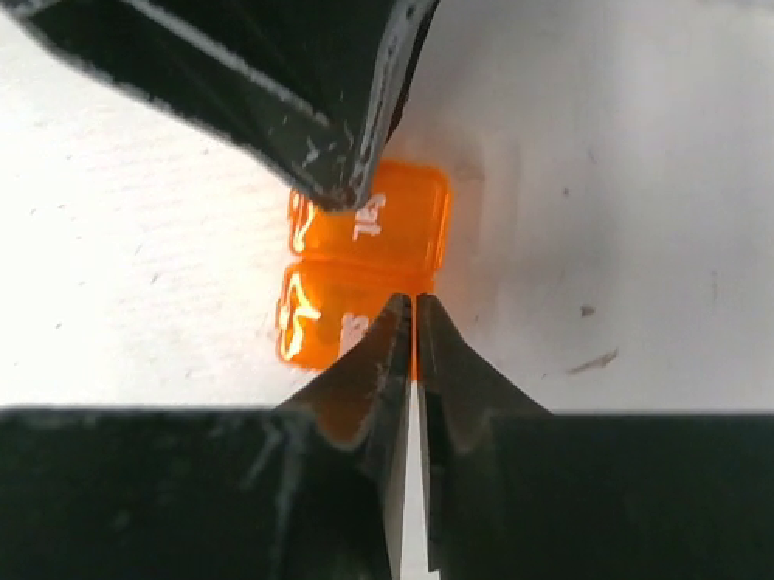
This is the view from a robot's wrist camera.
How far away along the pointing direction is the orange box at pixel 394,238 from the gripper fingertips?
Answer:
Around 15 mm.
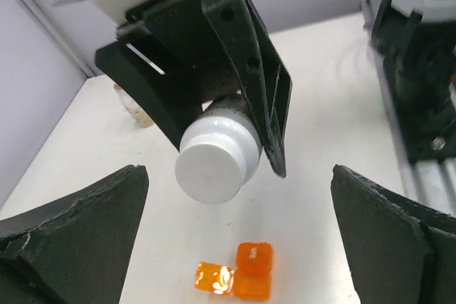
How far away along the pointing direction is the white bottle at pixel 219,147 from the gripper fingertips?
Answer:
Around 20 mm.
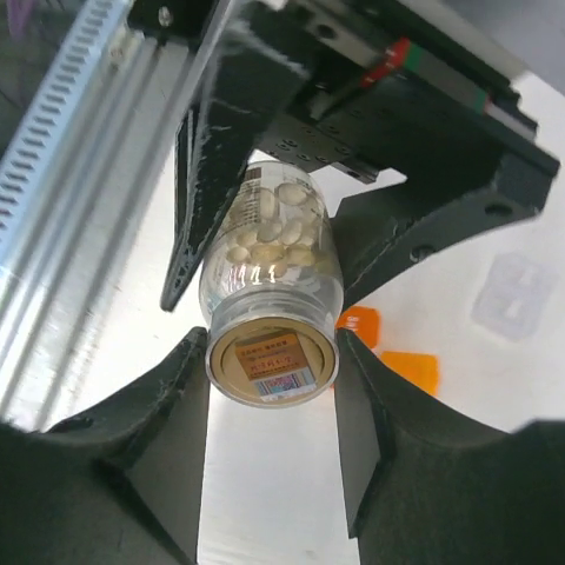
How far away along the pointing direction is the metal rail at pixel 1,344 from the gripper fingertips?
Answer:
Around 95 mm.
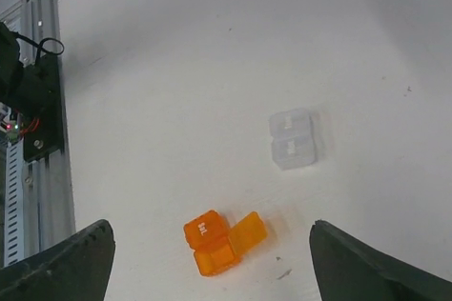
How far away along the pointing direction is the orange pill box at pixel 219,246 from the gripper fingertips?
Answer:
Around 101 mm.
